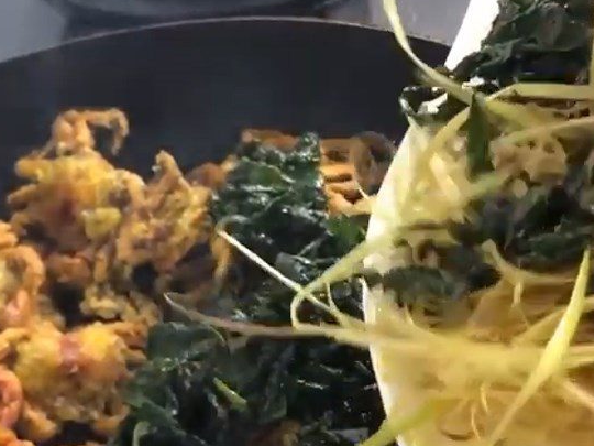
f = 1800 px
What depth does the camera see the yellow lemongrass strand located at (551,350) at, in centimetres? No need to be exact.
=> That's 49 centimetres.
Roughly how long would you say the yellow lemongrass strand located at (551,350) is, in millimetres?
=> I'd put the yellow lemongrass strand located at (551,350) at 60 millimetres.
